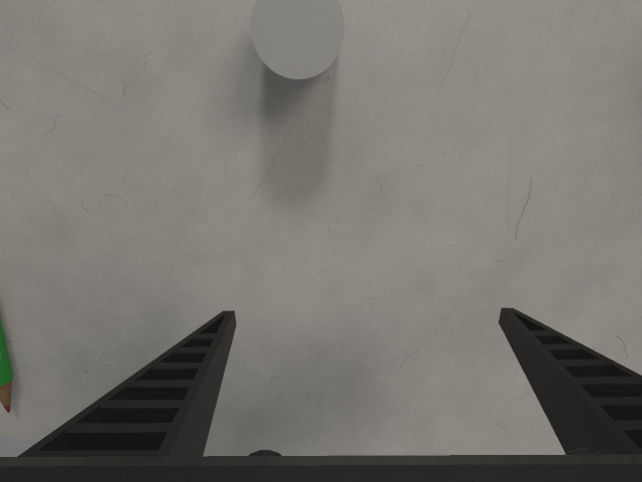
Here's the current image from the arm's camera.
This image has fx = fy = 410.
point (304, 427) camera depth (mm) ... 189
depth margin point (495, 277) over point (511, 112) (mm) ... 24
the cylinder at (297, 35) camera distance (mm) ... 101
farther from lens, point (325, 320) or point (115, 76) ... point (325, 320)
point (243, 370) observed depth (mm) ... 176
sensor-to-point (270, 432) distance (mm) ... 190
